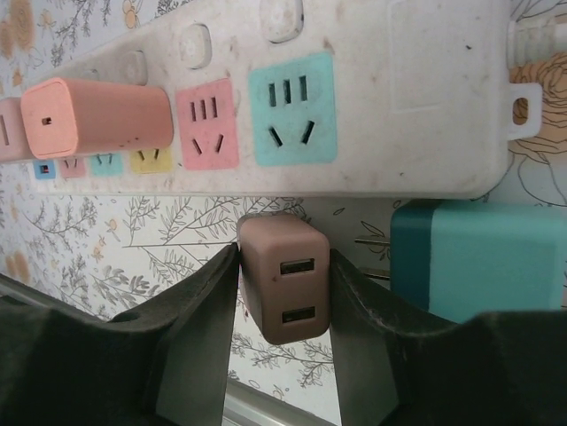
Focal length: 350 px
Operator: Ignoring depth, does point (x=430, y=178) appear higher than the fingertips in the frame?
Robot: Yes
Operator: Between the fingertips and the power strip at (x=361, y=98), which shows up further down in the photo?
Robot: The fingertips
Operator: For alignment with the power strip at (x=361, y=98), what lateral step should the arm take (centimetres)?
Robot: Right 2.4 centimetres
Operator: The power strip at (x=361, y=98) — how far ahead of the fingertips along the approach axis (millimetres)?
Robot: 10 millimetres
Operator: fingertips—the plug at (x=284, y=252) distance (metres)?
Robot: 0.032 metres
